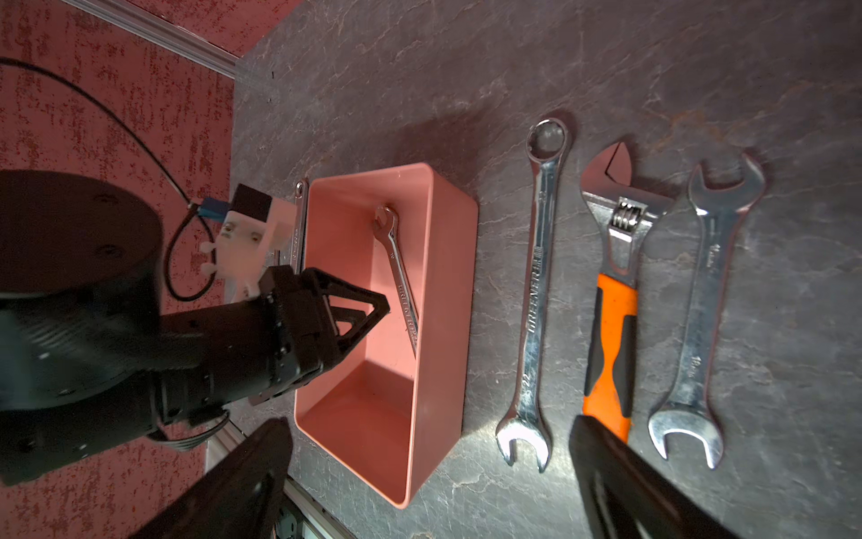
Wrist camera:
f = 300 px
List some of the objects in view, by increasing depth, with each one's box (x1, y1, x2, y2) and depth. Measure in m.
- silver open-end wrench: [648, 154, 765, 469], 0.181 m
- orange black adjustable wrench: [581, 142, 673, 442], 0.204 m
- silver open-end wrench: [496, 118, 571, 473], 0.248 m
- pink plastic box: [295, 163, 478, 508], 0.329 m
- silver open-end wrench: [373, 205, 418, 356], 0.347 m

